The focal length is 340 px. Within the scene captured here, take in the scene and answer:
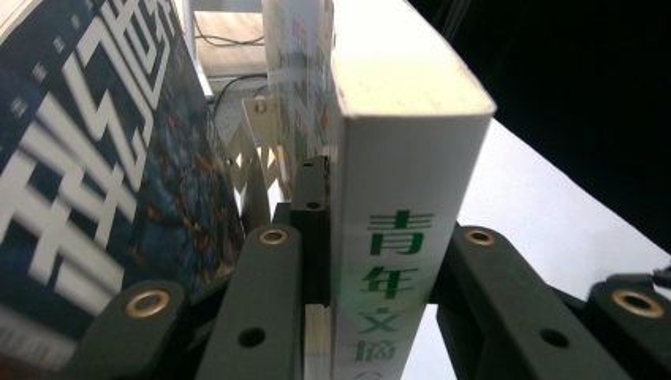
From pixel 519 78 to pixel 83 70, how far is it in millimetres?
1556

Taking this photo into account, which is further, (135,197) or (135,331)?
(135,197)

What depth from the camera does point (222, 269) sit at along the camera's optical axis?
0.619 ft

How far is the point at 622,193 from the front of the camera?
3.410 feet

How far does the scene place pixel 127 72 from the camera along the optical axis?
11.8cm

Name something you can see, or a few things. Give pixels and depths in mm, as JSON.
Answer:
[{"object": "pale metal bookend", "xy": [258, 159], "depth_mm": 265}, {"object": "dark blue book", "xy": [95, 159], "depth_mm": 89}]

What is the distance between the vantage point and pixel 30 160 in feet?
0.218

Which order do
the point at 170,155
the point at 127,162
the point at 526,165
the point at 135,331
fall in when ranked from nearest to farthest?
the point at 135,331 → the point at 127,162 → the point at 170,155 → the point at 526,165

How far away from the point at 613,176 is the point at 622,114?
189mm

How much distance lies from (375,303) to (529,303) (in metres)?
0.031

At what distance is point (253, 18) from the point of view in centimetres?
229.2

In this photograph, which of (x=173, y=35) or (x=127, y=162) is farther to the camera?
(x=173, y=35)

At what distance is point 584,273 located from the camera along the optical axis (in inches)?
16.09

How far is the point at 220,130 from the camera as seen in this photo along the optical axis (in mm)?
1437

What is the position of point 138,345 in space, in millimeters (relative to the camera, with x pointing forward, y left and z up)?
(49, 28, -23)

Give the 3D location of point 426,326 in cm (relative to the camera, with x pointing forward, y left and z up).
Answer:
(31.8, -8.5, -12.8)

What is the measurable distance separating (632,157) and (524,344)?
1.299 meters

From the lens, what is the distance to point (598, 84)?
1101 millimetres
